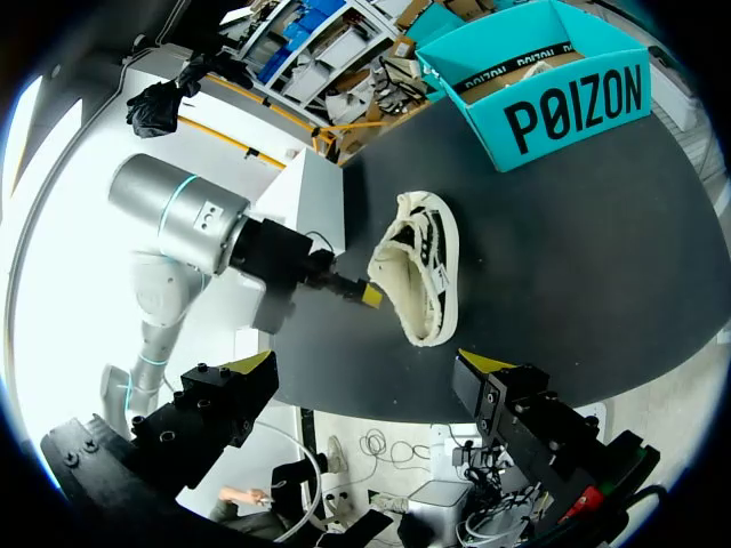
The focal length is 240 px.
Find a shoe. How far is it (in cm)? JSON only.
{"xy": [419, 234], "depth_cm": 33.3}
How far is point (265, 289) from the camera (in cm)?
23.2
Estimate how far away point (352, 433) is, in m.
1.33
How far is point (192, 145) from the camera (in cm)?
137.9
